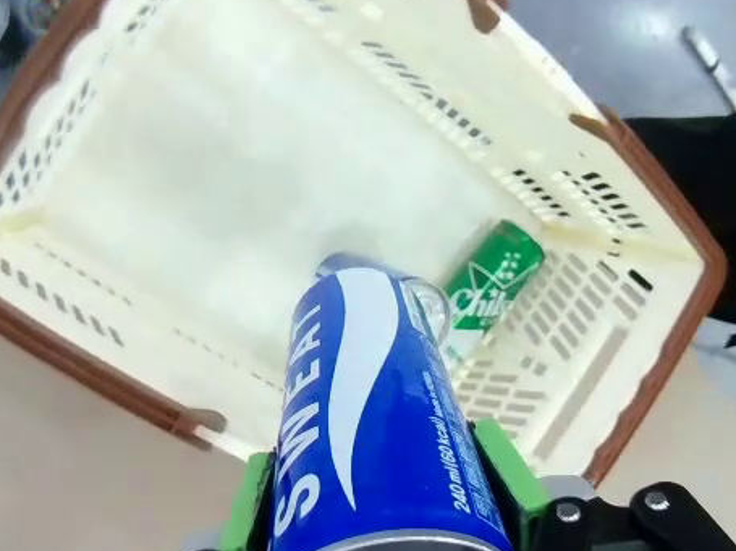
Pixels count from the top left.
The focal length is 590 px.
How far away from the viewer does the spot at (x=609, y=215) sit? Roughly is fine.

The depth is 16 inches.

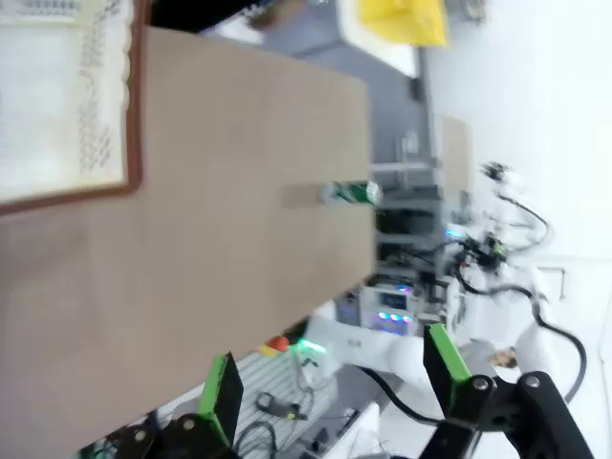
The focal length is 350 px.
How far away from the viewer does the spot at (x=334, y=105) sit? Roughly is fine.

The depth is 33 inches.

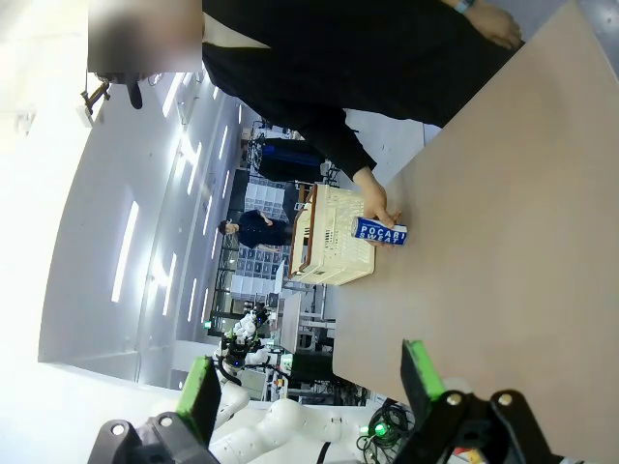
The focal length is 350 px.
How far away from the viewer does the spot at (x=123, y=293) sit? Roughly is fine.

The depth is 121 inches.

